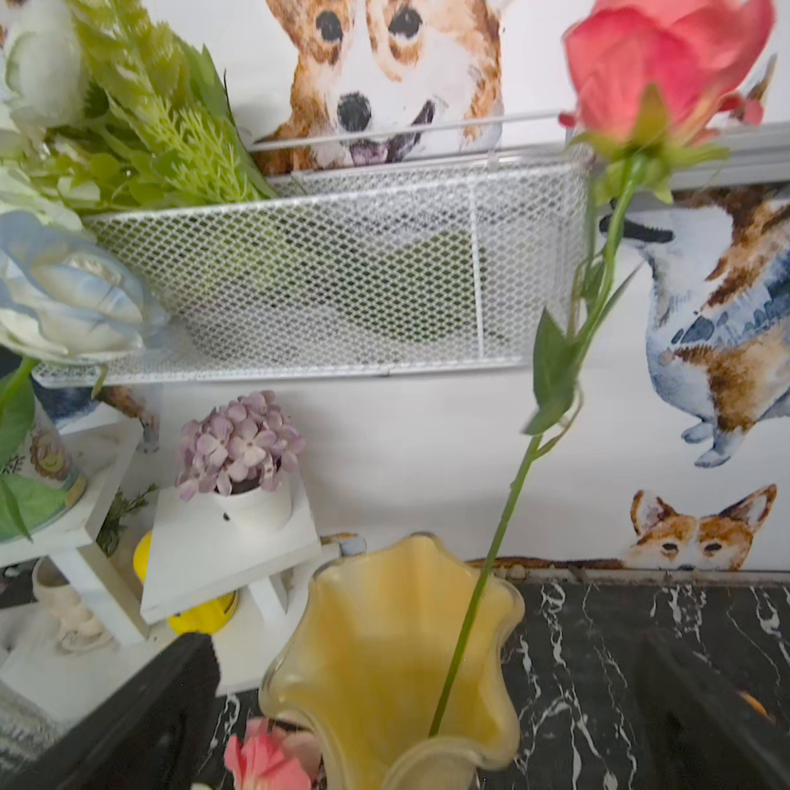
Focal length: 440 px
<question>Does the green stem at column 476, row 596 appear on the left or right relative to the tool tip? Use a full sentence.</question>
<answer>To bring the tool in line with the green stem at column 476, row 596, nudge it right.</answer>
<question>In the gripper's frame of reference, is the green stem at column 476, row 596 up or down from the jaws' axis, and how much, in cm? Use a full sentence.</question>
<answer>For the arm to point straight at the green stem at column 476, row 596, its up/down shift in the gripper frame is 13.8 cm down.</answer>
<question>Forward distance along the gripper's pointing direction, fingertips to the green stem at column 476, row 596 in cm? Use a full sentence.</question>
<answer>The green stem at column 476, row 596 lies ahead of the gripper tips, along the gripper axis, by 13.4 cm.</answer>
